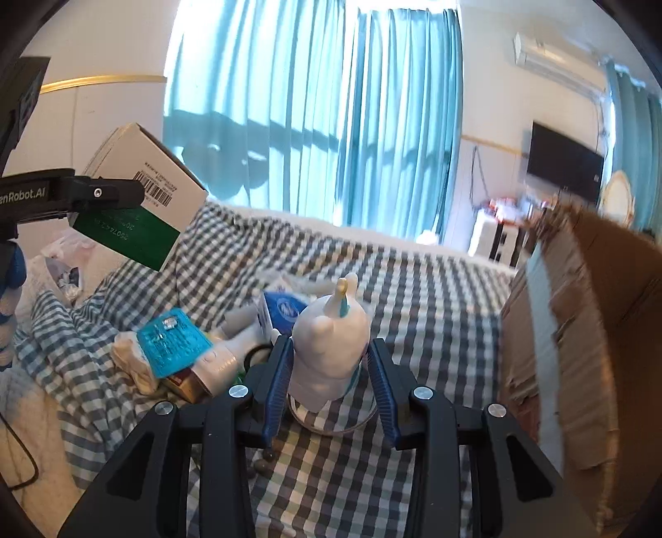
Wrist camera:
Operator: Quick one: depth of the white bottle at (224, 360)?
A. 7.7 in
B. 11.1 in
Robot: A
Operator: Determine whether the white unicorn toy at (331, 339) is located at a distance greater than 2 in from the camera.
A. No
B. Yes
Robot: B
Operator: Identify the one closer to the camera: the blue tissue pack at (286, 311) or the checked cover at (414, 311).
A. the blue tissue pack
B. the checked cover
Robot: A
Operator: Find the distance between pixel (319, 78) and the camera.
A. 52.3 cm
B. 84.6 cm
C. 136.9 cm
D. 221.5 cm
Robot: C
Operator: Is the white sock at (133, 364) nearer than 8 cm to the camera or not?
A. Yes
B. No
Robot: B
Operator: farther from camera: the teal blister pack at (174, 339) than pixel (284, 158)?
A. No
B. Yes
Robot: A
